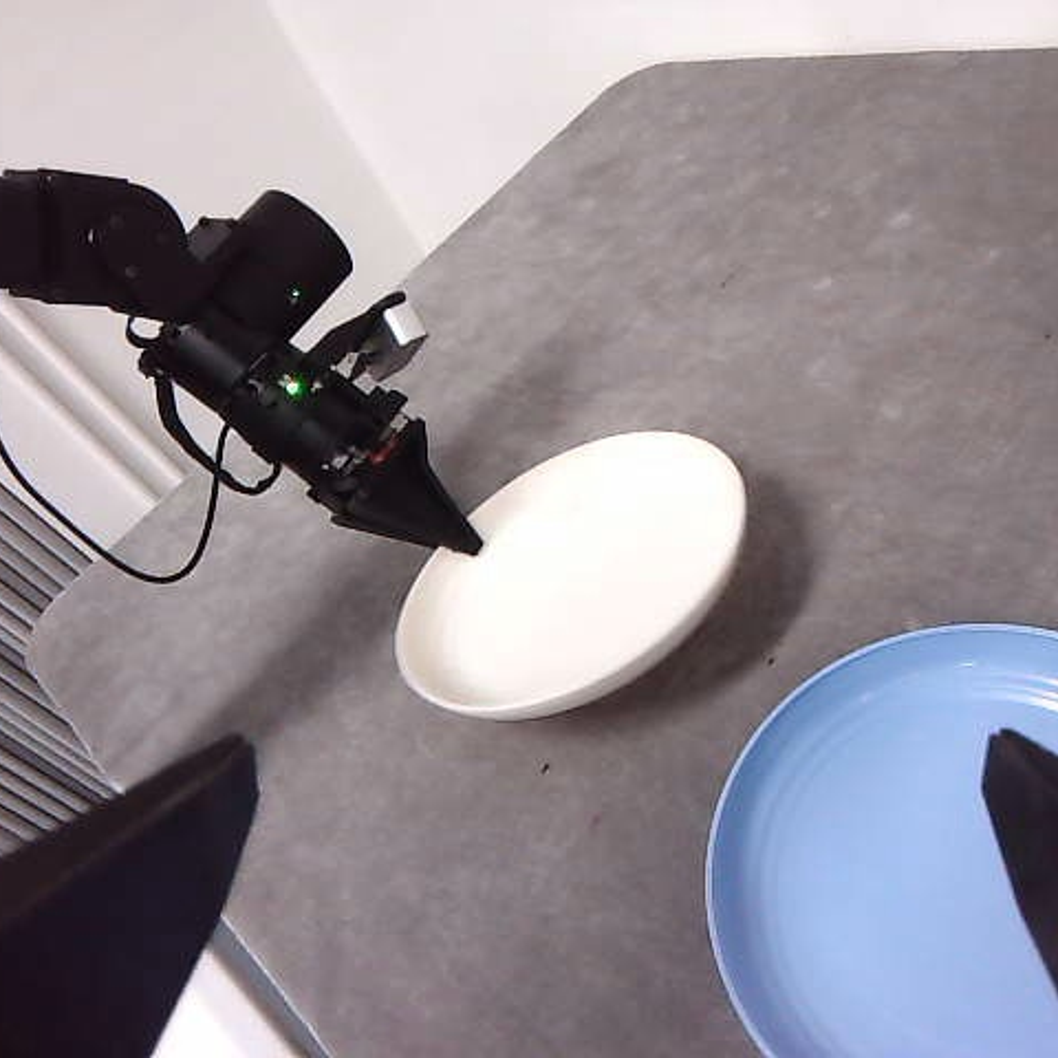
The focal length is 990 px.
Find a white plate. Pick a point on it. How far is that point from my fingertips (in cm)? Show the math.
Where the fingertips would meet: at (627, 764), depth ≈ 12.3 cm
White plate: at (609, 552), depth ≈ 52.8 cm
Forward = object depth - fingertip depth = 52.8 - 12.3 = 40.5 cm
Right of the fingertips ≈ -0.6 cm
Down from the fingertips ≈ -1.6 cm
Distance = √(forward² + right² + down²) = √(40.5² + (-0.6)² + (-1.6)²) = 40.5 cm
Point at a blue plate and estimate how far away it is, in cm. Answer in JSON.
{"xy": [869, 935], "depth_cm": 37.0}
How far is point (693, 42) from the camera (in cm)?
91.3
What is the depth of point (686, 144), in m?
0.83
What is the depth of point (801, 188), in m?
0.72
